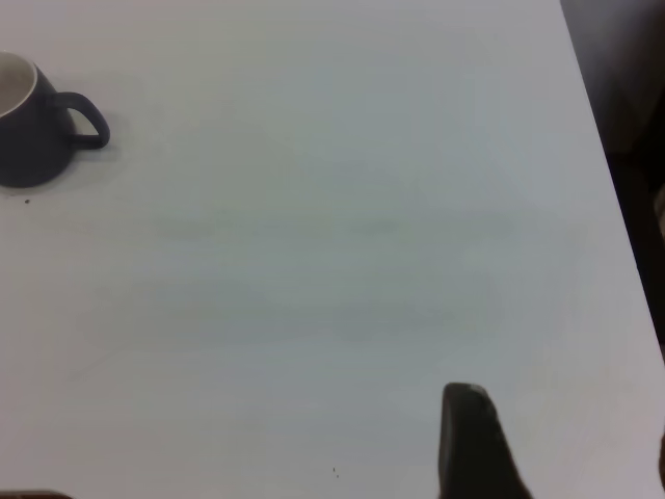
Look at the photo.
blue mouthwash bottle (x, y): Blue mouthwash bottle not visible
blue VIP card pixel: Blue VIP card not found
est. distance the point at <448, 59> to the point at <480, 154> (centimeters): 12
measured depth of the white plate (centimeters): Not found
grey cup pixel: <32, 124>
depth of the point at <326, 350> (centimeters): 49
